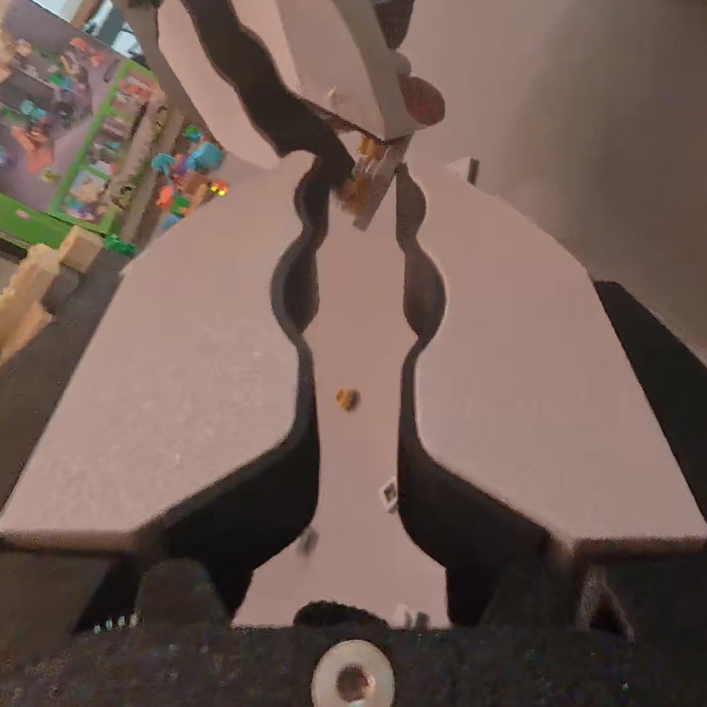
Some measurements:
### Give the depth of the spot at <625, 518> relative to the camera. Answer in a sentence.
The spot at <625, 518> appears at a camera distance of 6.9 cm.

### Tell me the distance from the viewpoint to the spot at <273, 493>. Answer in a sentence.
Along the camera's viewing axis, the spot at <273, 493> is 7.4 cm out.

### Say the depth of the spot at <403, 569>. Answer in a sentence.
From the viewpoint of this photo, the spot at <403, 569> is 21.7 cm away.

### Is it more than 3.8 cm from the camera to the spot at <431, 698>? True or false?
true

